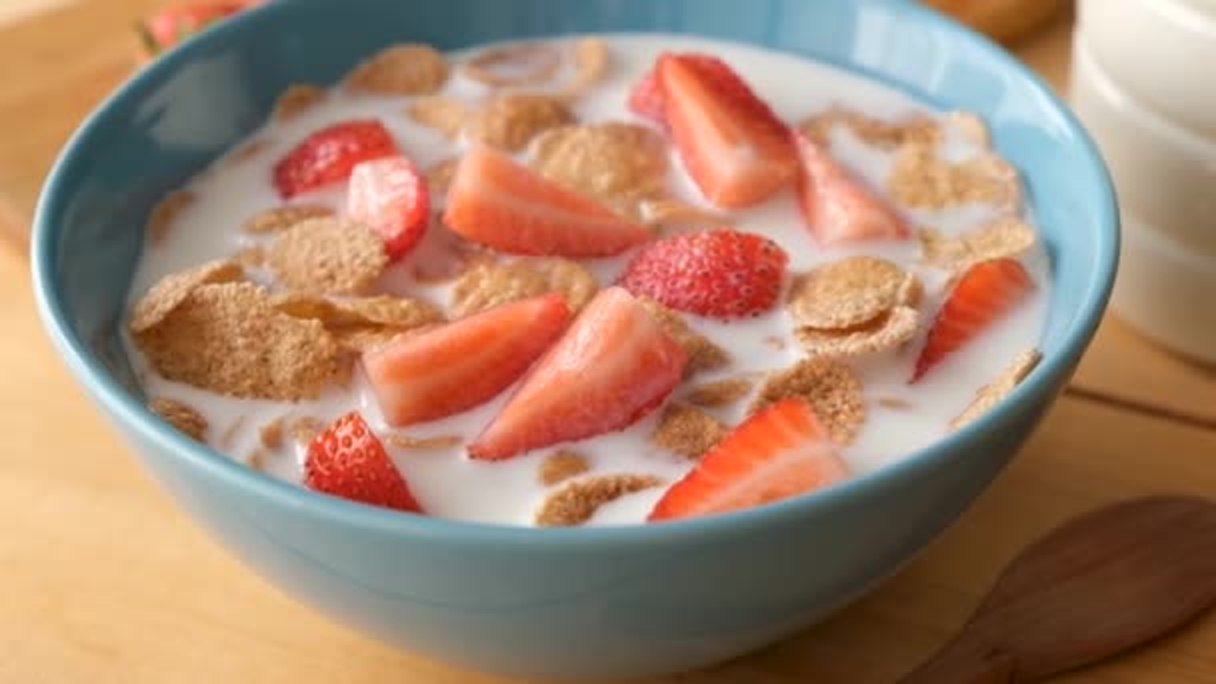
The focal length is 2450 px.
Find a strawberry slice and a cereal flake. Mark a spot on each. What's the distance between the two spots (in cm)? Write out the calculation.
Strawberry slice: pixel (589, 381), depth ≈ 31.5 cm
Cereal flake: pixel (243, 347), depth ≈ 33.0 cm
Gap across the image ≈ 4.7 cm
Depth gap = 33.0 − 31.5 = 1.5 cm
Straight-line distance = √(gap across the image² + depth gap²) = √(4.7² + 1.5²) = 4.9 cm
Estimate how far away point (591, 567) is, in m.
0.280
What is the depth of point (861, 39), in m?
0.394
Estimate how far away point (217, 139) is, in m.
0.382
